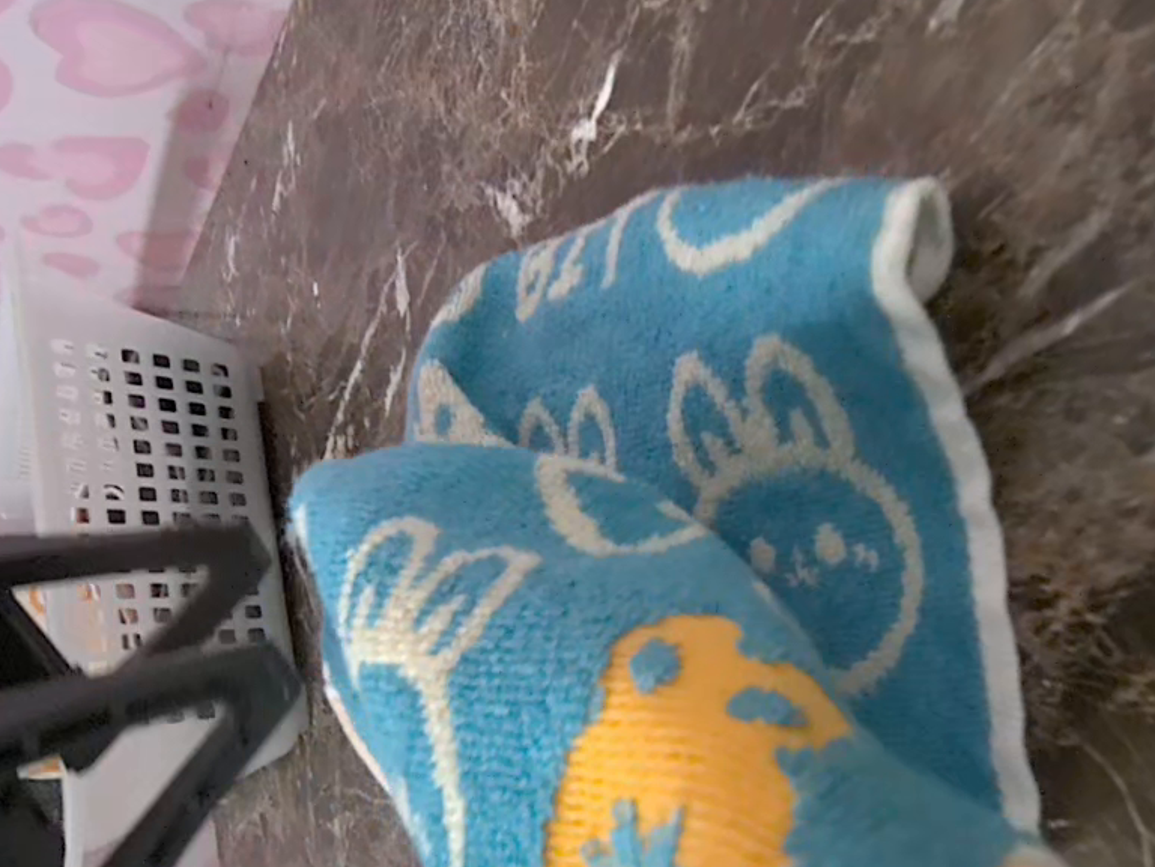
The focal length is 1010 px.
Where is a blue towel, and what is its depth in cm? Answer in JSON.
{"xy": [676, 676], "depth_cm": 11.7}
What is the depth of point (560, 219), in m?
0.277
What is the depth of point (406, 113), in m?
0.352
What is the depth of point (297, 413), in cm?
47.7
